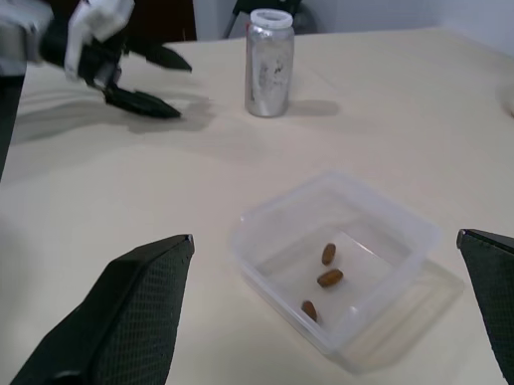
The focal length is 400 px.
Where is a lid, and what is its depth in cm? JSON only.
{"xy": [262, 17], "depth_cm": 42.2}
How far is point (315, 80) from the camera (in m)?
0.59
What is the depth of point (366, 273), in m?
0.29
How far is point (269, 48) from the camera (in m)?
0.43
